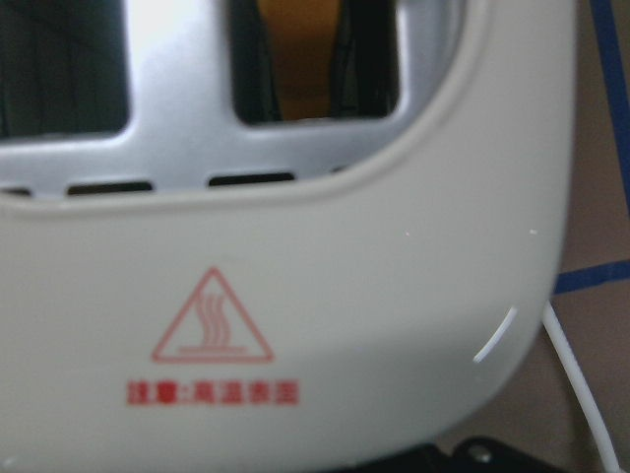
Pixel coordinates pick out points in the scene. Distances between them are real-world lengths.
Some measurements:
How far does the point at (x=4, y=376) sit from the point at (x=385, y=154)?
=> Roughly 6.5 centimetres in a straight line.
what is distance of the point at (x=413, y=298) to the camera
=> Somewhere near 6.6 centimetres.
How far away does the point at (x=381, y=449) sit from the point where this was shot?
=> The camera is 7.0 centimetres from the point at (x=381, y=449).
